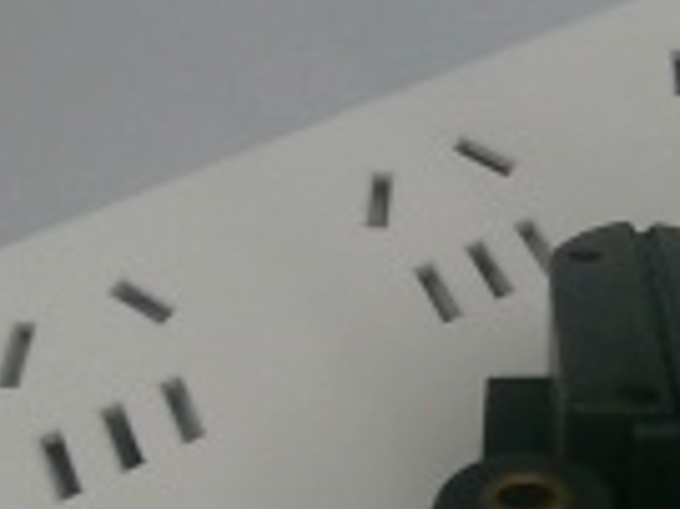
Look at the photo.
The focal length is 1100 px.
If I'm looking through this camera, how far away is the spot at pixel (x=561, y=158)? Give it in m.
0.128 m
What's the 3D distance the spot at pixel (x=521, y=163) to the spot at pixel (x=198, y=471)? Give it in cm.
5.0 cm
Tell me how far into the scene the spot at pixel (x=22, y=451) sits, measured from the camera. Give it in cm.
11.6 cm
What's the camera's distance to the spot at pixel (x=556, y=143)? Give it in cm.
12.9 cm
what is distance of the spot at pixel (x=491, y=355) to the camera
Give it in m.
0.115 m
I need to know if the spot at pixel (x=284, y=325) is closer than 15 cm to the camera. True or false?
true
